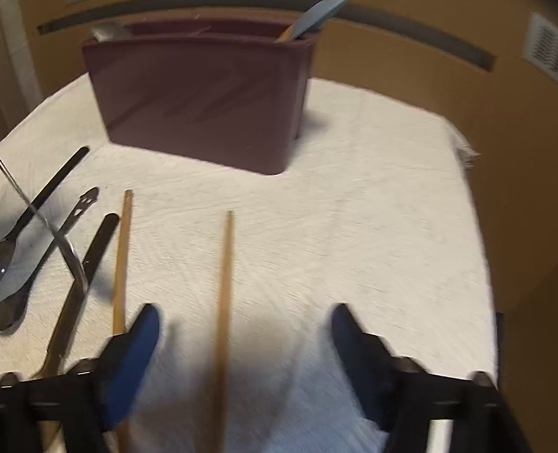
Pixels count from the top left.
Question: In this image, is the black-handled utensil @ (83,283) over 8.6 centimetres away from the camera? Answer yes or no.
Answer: Yes.

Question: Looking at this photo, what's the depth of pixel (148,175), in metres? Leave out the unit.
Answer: 0.211

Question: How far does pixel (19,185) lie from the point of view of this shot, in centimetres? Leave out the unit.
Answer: 19.2

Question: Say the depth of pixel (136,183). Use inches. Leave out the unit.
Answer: 8.0

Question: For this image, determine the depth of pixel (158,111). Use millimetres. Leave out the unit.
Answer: 198

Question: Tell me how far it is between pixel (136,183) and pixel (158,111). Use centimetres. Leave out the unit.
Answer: 5.9

